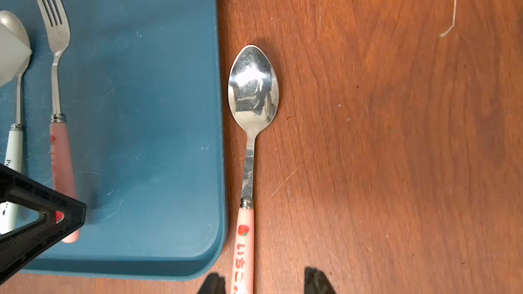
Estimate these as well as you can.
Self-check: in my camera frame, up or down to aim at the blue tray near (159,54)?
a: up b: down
a

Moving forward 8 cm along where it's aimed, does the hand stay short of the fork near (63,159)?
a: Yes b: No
a

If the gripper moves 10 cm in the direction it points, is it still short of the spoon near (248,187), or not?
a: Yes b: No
b

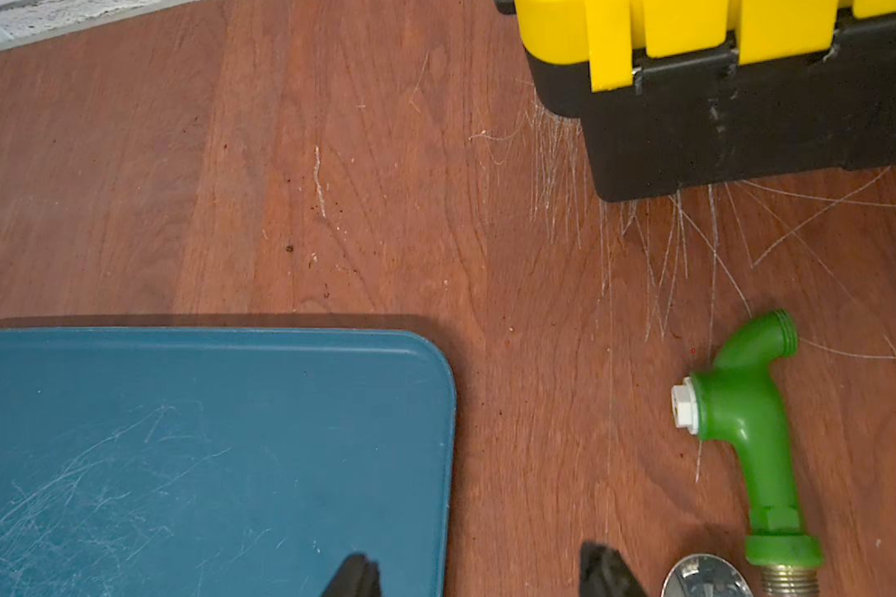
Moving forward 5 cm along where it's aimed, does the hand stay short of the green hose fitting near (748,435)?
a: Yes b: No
a

